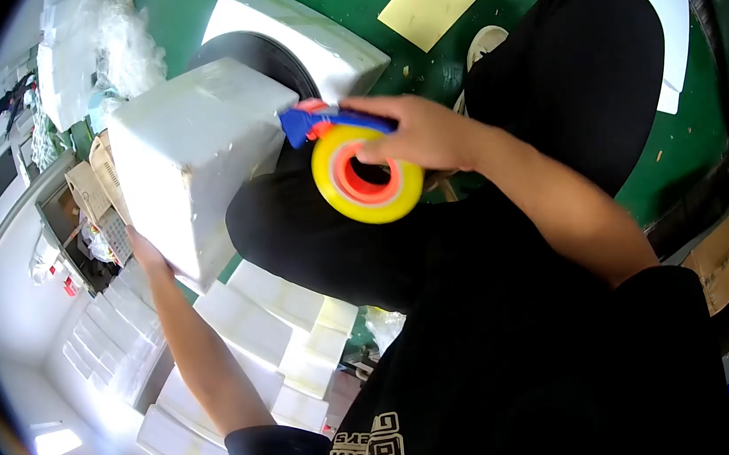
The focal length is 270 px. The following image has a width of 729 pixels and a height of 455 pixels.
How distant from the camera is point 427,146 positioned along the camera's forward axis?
230 millimetres

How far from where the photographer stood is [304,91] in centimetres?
39.2

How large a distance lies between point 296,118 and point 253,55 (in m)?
0.230

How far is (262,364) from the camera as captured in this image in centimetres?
71.9

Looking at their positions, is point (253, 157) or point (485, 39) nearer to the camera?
point (253, 157)

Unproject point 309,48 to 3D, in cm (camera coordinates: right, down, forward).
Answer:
(-9.3, -28.5, 35.9)

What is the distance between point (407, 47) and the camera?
0.528 m

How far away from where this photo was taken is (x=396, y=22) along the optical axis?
493mm

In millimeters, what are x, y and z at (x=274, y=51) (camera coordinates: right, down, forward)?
(-153, -288, 359)

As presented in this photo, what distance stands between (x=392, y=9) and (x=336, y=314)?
1.234 meters

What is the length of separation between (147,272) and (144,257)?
0.027 m

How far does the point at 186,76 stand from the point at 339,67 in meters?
0.247

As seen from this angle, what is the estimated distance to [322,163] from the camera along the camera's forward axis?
11.87 inches

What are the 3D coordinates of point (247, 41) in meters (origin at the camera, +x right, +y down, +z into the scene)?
(-0.210, -0.320, 0.356)

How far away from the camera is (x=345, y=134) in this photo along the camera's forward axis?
27.0 centimetres

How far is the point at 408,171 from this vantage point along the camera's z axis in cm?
27.9

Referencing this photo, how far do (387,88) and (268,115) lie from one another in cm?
39.7

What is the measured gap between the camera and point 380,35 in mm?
523

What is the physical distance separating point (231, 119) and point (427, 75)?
1.586 feet

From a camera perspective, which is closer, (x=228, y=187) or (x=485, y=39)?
(x=228, y=187)
